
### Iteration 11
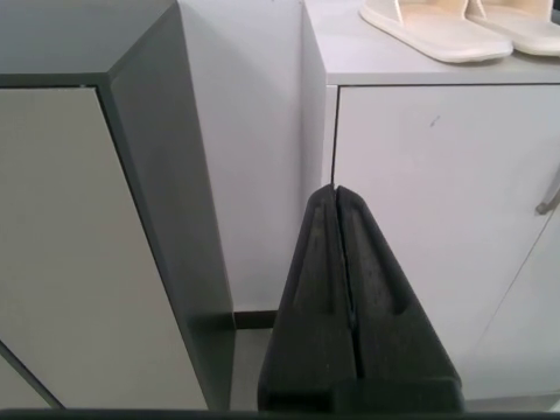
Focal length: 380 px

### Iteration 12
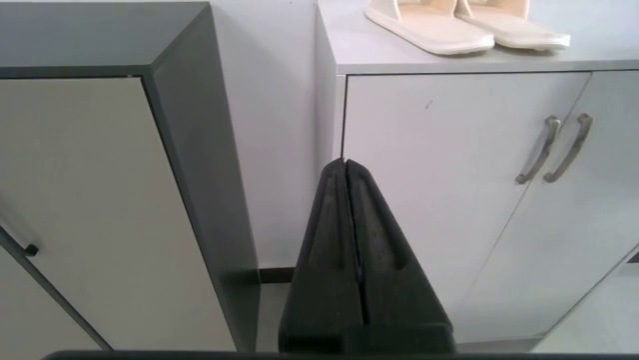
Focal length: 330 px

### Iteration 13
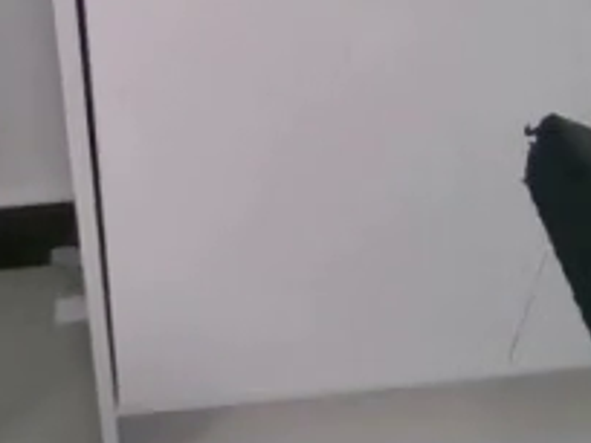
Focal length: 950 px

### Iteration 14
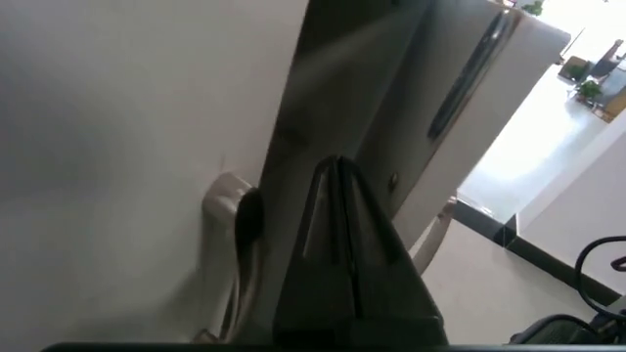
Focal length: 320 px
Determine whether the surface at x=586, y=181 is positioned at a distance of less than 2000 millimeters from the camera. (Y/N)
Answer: Y.
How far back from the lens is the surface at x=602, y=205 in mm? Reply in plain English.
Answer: The depth is 1167 millimeters.
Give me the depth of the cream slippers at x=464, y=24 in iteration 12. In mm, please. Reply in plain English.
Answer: Depth: 309 millimeters.
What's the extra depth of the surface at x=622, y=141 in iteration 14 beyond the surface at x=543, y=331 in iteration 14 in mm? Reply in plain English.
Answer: 779 millimeters behind.
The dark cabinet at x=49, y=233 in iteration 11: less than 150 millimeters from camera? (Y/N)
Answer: N.
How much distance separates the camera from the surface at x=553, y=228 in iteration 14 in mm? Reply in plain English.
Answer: Approximately 1260 millimeters.
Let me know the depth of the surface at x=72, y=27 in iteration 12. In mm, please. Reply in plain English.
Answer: 337 millimeters.
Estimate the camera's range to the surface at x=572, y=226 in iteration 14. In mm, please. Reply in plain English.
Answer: Around 1224 millimeters.
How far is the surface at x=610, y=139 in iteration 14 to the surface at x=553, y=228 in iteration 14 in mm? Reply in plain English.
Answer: roughly 378 millimeters
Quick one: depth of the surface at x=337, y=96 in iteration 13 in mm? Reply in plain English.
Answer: 417 millimeters from the camera.
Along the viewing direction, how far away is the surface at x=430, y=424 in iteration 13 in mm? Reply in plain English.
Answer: 699 millimeters.
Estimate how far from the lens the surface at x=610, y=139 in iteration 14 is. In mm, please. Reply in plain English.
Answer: 1108 millimeters or so.
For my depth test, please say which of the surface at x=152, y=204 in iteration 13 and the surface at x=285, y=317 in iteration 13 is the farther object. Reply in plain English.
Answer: The surface at x=285, y=317 in iteration 13.
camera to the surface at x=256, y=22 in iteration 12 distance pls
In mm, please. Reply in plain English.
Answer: Close to 453 millimeters.
